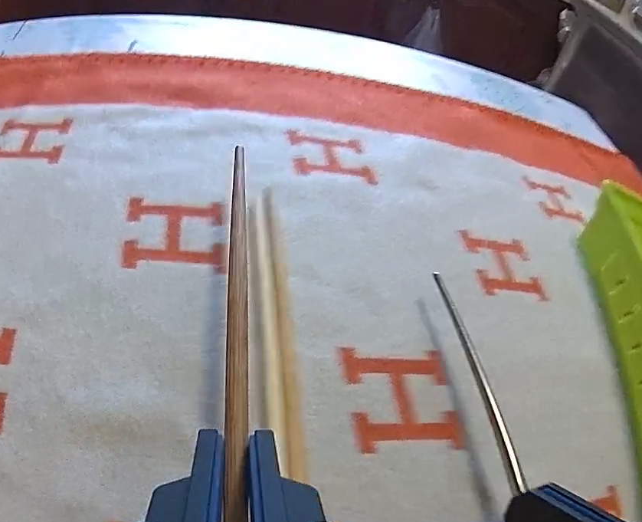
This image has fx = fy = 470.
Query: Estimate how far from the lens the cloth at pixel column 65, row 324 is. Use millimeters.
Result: Close to 160mm.
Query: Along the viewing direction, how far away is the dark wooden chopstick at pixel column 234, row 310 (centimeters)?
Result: Approximately 17.9cm.
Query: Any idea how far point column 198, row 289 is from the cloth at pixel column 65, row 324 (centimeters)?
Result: 5.5cm
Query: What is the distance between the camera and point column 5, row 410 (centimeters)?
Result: About 13.1cm.
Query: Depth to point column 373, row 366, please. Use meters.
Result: I'd estimate 0.184m.
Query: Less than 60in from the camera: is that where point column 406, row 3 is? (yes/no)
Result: yes
